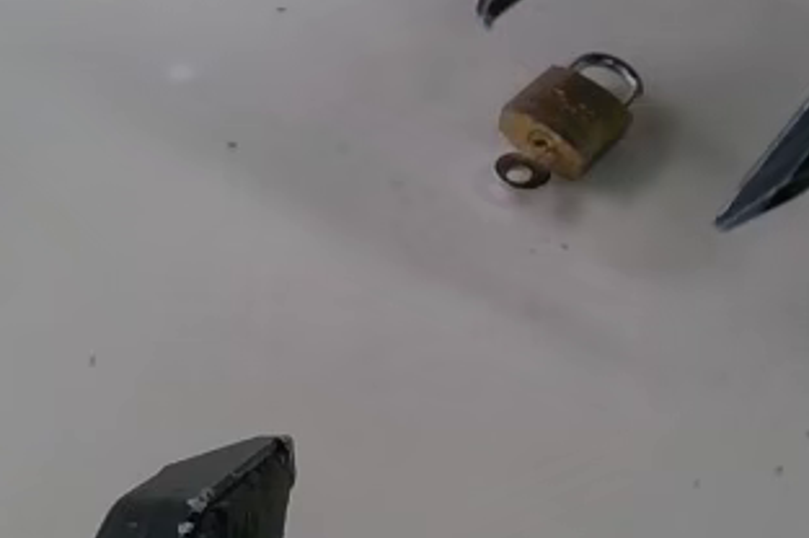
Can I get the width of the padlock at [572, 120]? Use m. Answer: About 0.024 meters.
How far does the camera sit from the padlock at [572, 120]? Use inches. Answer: About 9.3 inches.
